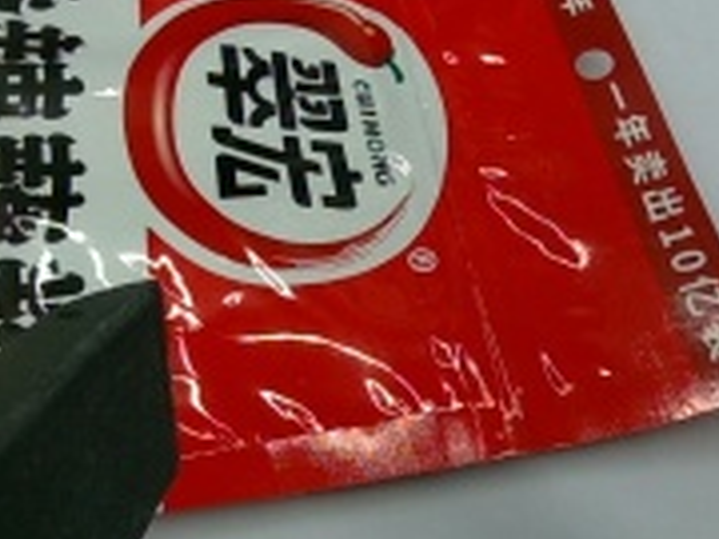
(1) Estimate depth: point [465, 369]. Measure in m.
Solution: About 0.15 metres from the camera.
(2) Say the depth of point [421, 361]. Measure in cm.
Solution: Close to 15 centimetres.
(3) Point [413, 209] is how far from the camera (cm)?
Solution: Roughly 16 centimetres from the viewpoint.
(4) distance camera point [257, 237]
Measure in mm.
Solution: It's about 159 millimetres away.
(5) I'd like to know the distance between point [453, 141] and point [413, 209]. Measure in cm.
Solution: I get 2 centimetres.
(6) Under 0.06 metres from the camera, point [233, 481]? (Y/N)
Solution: N
